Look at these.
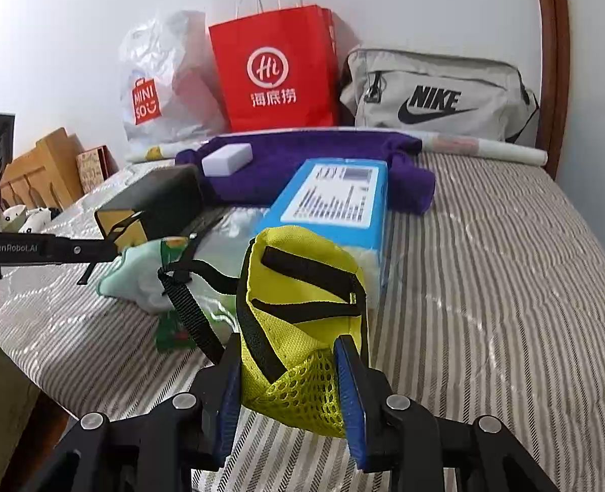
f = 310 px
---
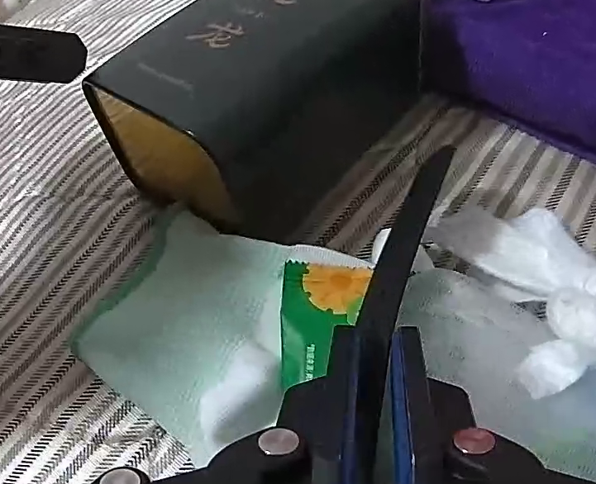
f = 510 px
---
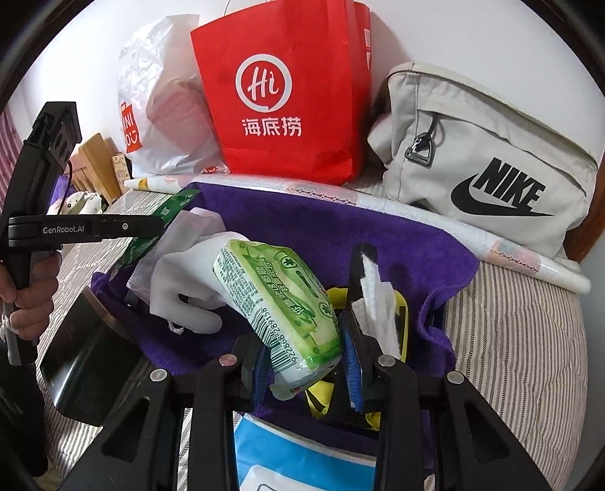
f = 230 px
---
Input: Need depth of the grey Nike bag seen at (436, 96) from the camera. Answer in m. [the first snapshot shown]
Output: about 0.461 meters
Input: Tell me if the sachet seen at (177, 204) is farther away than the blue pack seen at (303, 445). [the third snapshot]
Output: yes
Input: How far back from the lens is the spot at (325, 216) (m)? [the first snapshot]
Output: about 0.224 meters
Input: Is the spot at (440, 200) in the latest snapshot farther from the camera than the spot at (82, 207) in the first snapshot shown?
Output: no
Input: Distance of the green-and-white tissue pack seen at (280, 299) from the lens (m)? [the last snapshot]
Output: about 0.107 meters
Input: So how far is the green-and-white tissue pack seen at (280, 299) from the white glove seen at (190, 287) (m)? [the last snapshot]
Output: about 0.088 meters
